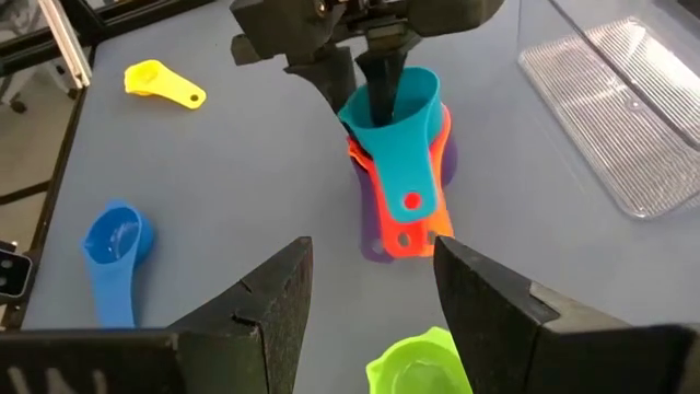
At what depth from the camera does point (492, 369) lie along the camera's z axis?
77 mm

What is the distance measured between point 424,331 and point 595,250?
13.8 cm

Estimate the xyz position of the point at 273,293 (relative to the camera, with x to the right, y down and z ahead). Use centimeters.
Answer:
(-1.5, 1.8, 7.0)

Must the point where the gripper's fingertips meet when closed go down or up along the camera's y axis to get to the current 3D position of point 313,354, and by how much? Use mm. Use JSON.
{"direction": "down", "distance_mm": 96}

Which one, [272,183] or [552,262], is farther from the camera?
[272,183]

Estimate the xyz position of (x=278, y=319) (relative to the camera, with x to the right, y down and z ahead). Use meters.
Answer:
(-0.013, 0.022, 0.068)

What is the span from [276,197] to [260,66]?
21.0 centimetres

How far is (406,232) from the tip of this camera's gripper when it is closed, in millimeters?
136

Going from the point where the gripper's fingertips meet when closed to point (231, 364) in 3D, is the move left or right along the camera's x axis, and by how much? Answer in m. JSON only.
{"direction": "left", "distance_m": 0.026}

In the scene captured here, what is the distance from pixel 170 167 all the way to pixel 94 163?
11.8 centimetres

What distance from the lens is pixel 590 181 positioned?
0.29 m

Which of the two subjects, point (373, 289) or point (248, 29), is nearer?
point (248, 29)

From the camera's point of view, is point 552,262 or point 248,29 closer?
point 248,29

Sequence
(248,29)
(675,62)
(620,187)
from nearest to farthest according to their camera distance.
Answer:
1. (248,29)
2. (620,187)
3. (675,62)

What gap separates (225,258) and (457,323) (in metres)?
0.27

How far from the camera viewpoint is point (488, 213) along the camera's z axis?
293 millimetres

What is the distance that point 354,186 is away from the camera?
0.34m

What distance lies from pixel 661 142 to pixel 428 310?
0.772ft

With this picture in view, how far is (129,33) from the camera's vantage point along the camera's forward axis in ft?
1.94

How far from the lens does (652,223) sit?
26.1 centimetres

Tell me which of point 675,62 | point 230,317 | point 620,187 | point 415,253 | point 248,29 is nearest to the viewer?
point 230,317

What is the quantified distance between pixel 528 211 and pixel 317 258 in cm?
17.6

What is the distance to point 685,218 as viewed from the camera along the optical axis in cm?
25.7

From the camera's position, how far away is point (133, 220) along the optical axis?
0.36m

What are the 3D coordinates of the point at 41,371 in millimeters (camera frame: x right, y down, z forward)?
(-31, 17, 36)

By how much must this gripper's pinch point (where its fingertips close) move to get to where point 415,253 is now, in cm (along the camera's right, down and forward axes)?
(3.3, 1.7, 13.1)

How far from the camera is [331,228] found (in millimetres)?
318
